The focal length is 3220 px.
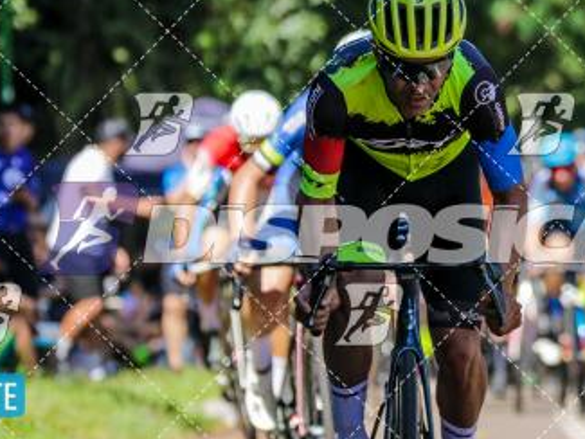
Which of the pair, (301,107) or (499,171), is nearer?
(499,171)

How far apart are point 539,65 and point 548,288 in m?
16.8

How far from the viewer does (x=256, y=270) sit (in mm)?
14369

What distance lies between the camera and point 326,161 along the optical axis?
31.0ft

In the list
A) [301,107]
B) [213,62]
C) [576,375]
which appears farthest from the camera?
[213,62]

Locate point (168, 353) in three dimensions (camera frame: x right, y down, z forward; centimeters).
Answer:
(-86, 93, 2235)

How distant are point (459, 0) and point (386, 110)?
636mm

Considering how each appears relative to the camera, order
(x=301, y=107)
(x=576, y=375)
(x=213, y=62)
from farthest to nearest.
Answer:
1. (x=213, y=62)
2. (x=576, y=375)
3. (x=301, y=107)

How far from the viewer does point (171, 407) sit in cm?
1948

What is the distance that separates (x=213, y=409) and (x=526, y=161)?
3.05 m

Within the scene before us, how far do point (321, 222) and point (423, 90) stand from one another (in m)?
0.67

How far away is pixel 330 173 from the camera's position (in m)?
9.47

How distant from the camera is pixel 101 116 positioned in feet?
82.1

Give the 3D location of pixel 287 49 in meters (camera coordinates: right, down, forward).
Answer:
(-0.05, -1.43, 27.20)

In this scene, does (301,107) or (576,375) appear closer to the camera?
(301,107)

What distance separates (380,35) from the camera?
889cm

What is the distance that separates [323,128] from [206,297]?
9512 mm

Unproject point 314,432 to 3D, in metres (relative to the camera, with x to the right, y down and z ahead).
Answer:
(0.08, 0.83, 12.63)

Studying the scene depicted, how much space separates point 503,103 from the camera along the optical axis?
30.5 ft

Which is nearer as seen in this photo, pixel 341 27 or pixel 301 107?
pixel 301 107

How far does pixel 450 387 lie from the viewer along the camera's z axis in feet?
31.0

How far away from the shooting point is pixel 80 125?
2429 cm

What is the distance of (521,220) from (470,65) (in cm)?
48
